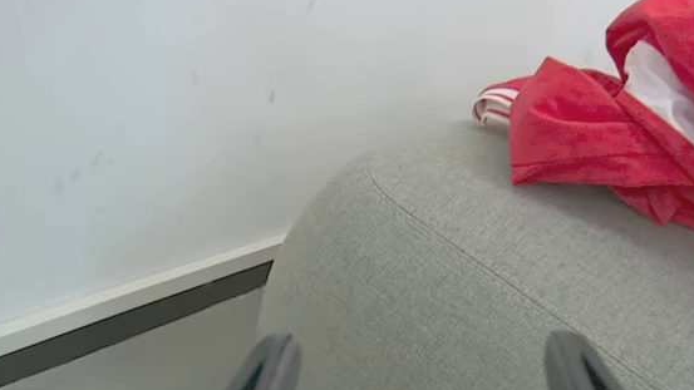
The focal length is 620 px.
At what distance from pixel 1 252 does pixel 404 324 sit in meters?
0.361

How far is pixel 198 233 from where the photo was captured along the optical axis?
691 millimetres

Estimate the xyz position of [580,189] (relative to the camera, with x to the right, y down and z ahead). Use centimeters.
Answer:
(16.0, -0.4, 41.2)

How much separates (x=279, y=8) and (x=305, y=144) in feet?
0.565

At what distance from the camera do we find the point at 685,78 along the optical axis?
1.168 feet

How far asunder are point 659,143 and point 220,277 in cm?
52.2

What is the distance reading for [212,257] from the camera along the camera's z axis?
72.4 centimetres

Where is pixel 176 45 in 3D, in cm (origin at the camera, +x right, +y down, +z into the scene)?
(-14.2, -12.3, 56.0)

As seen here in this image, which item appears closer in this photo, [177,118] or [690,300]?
[690,300]

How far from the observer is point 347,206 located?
16.66 inches

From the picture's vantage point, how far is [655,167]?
361mm

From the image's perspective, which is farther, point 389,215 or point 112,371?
point 112,371

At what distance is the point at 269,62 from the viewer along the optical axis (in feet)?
2.106

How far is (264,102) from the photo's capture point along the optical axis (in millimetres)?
664

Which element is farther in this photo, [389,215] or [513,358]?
[389,215]

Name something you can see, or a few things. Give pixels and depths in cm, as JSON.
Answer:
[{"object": "clothing", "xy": [683, 126], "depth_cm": 35.4}]

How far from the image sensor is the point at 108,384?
2.027 feet

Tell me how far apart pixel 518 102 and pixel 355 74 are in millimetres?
345
